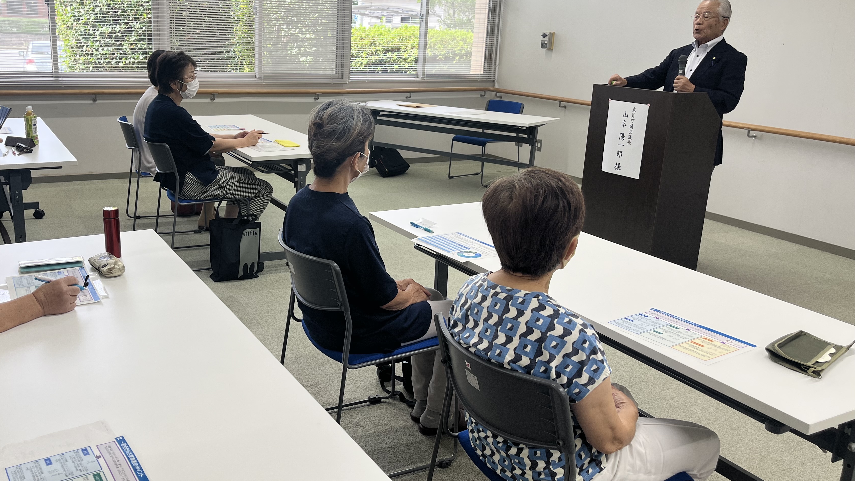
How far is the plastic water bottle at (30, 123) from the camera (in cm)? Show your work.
Edge pixels: (31, 106), (35, 145)
Real span ≈ 22.7 cm
Span in pixels = √((35 − 31)² + (145 − 106)²) = 39 px
Focal length ≈ 700 px
Distance = focal length × real span ÷ span in pixels = 700 × 22.7 ÷ 39 = 407.4 cm
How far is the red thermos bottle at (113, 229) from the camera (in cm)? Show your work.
Edge pixels: (112, 207), (115, 257)
Real span ≈ 16.2 cm
Span in pixels = √((115 − 112)² + (257 − 207)²) = 50 px
Distance = focal length × real span ÷ span in pixels = 700 × 16.2 ÷ 50 = 226.8 cm
